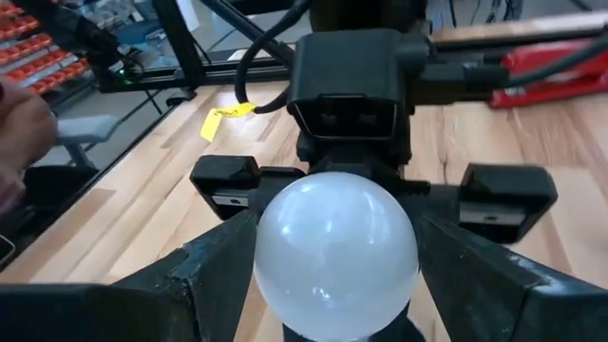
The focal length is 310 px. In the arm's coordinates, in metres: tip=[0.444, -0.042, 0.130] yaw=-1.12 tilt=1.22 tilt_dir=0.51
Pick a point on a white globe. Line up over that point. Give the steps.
White globe: pixel (275, 237)
Where the gripper would land: (337, 224)
Gap right in the picture ≈ -0.020 m
Gap up in the picture ≈ -0.009 m
Picture right, in the arm's axes = (cos(yaw), sin(yaw)) = (cos(-1.12), sin(-1.12)) = (0.436, -0.900)
Picture up, in the arm's axes = (-sin(yaw), cos(yaw)) = (0.900, 0.436)
Move = gap right × picture right + gap up × picture up = -0.020 × (0.436, -0.900) + (-0.009) × (0.900, 0.436) = (-0.017, 0.014) m
Goal = tip + move = (0.444, -0.042) + (-0.017, 0.014) = (0.427, -0.028) m
Distance to move = √((-0.017)² + 0.014²) = 0.022 m
Lined up already (within 0.02 m)? 0.022 ≥ 0.02, so no
